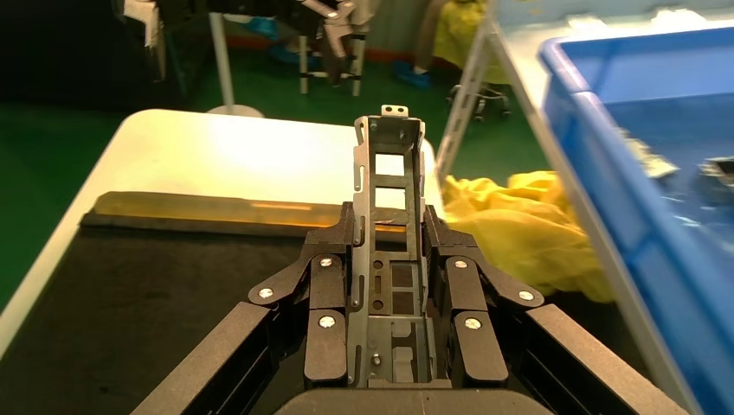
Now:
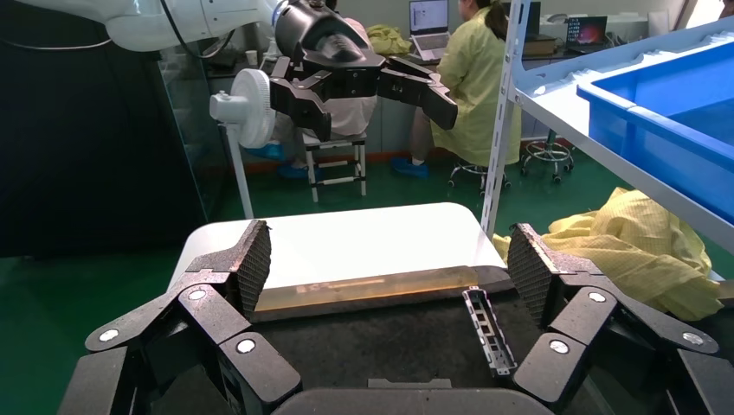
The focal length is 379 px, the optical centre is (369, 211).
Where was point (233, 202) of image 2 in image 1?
[215, 78]
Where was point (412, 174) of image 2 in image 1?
[411, 82]
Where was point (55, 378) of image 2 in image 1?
[19, 225]
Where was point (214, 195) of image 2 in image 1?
[196, 66]
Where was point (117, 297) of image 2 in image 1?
[84, 157]
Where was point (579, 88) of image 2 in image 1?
[539, 50]
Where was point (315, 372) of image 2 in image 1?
[213, 290]
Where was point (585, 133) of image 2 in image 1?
[537, 103]
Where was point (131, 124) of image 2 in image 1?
out of view
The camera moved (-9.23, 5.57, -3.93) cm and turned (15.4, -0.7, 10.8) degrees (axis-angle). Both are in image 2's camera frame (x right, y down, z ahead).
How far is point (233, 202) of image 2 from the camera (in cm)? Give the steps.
Same point in image 1: (215, 78)
Lens distortion: small
Without the rotation = (215, 78) rotated by (-15.4, 0.7, -10.8) degrees = (215, 213)
Shift in x = 215 - 233 = -18 px
Pixels from centre = 215 - 369 = -154 px
Depth = (focal length * move right - pixels from centre * move ahead) / shift = (379 * (-9.23) - (-154) * (-3.93)) / (-18) = (-3498.17 - 605.22) / (-18) = -4103.39 / (-18) = 228.0 cm
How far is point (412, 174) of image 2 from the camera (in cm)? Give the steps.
Same point in image 1: (411, 82)
Lens distortion: small
Without the rotation = (411, 82) rotated by (-15.4, 0.7, -10.8) degrees = (399, 182)
Shift in x = 399 - 412 = -13 px
Pixels from centre = 399 - 369 = 30 px
Depth = (focal length * move right - pixels from centre * move ahead) / shift = (379 * (-9.23) - 30 * (-3.93)) / (-13) = (-3498.17 - (-117.9)) / (-13) = -3380.27 / (-13) = 260.0 cm
